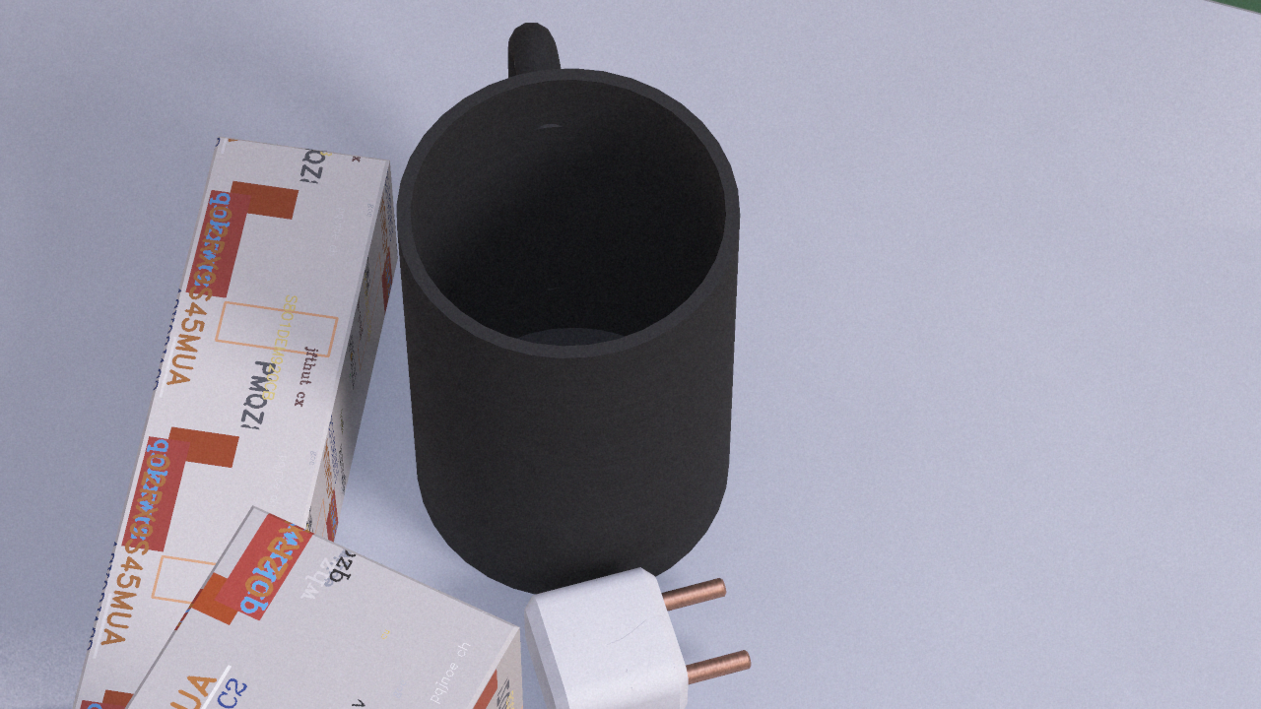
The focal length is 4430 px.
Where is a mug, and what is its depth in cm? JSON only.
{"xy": [569, 261], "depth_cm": 101.8}
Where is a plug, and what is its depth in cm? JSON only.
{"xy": [618, 643], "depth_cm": 98.0}
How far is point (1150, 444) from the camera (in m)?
1.033
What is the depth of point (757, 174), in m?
1.071
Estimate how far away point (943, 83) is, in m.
1.084
